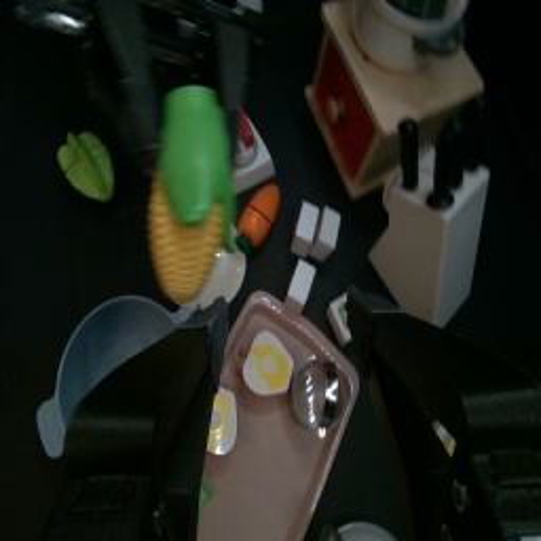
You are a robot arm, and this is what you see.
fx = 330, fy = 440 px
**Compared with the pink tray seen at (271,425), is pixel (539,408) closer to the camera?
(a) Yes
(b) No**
a

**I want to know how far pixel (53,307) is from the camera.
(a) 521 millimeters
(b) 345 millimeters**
b

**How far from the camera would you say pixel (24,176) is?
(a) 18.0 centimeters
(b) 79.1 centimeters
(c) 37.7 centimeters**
c

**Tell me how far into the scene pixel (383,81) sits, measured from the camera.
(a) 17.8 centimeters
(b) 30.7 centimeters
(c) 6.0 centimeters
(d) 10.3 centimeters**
b

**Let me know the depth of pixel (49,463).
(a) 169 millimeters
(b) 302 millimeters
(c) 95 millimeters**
b

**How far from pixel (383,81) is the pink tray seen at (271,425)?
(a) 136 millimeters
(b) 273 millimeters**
b

